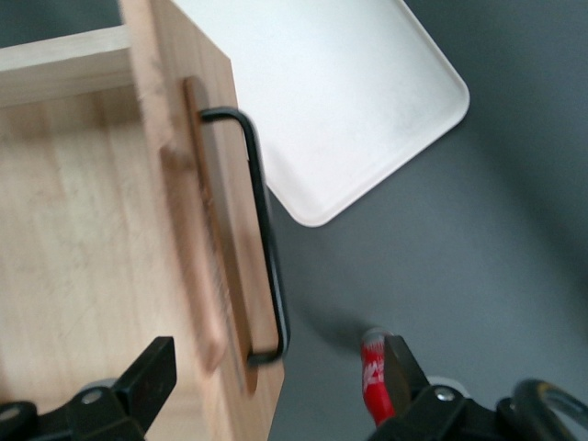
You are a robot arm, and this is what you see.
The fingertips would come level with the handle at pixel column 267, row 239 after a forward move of 3 inches.
